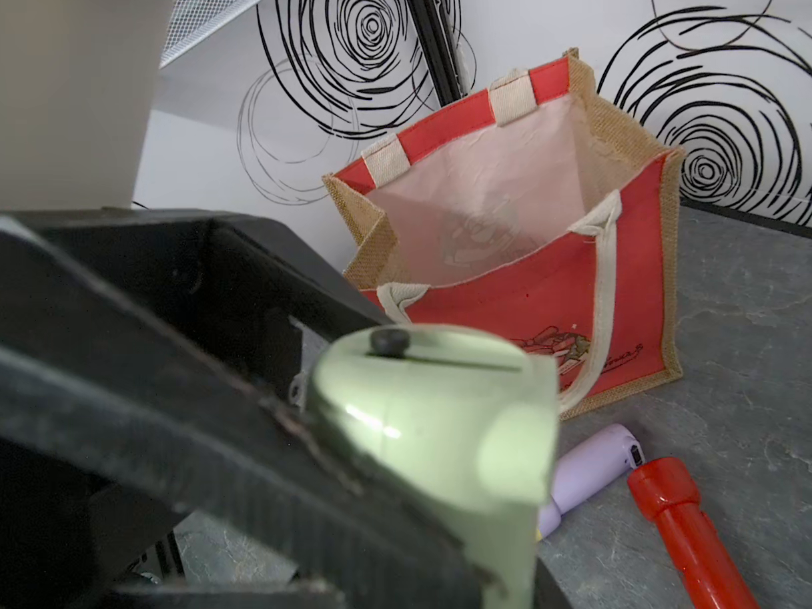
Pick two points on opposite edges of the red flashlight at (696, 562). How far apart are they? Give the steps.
True size ≈ 3.3 cm
Edge pixels: (680, 571), (724, 549)
Size in the image = √((724 - 680)² + (571 - 549)²) = 49 px
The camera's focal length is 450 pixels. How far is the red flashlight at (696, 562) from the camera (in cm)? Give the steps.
Depth = focal length · true size / size in the image = 450 · 3.3 / 49 = 30.3 cm
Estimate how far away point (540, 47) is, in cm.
64.4
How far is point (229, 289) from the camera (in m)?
0.106
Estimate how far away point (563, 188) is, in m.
0.477
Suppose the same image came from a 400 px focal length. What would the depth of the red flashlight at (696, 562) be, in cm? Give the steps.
Depth = focal length · true size / size in the image = 400 · 3.3 / 49 = 26.9 cm
